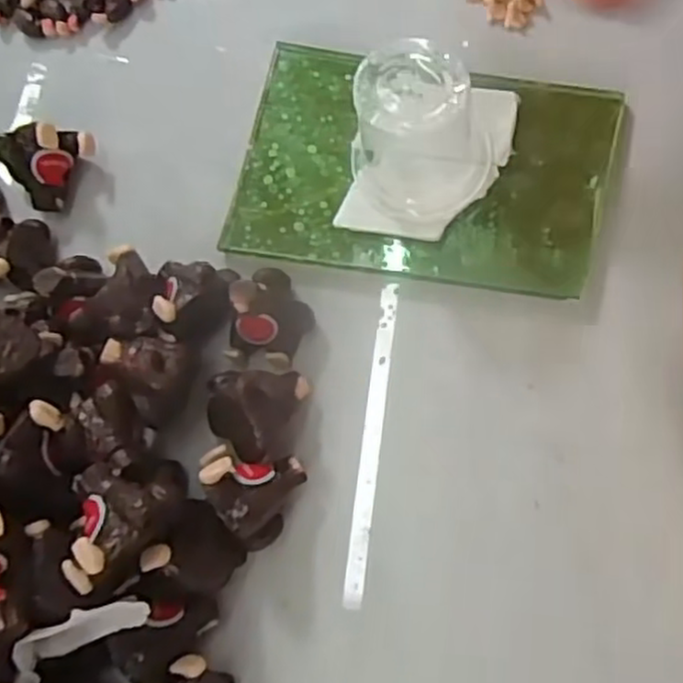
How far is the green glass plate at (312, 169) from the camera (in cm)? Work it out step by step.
Opposite edges: (248, 145), (606, 201)
Actual size ≈ 10.3 cm
Size in pixels = √((606 − 248)² + (201 − 145)²) = 362 px
Focal length ≈ 730 px
Distance = focal length × actual size / size in pixels = 730 × 10.3 / 362 = 20.8 cm
